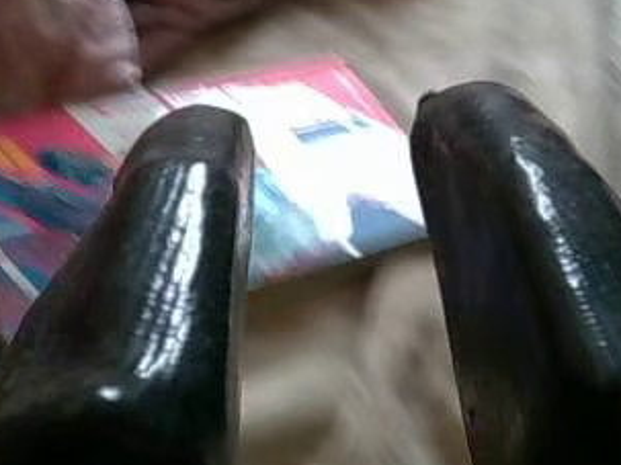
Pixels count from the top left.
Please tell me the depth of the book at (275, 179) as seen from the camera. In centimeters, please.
38.4 cm
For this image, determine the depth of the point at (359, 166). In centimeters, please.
39.1 cm
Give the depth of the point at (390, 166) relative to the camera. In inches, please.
15.4 in
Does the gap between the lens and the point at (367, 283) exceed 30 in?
Nope
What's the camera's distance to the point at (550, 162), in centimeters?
7.4 cm
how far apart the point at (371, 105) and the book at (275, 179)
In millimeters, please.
80 mm
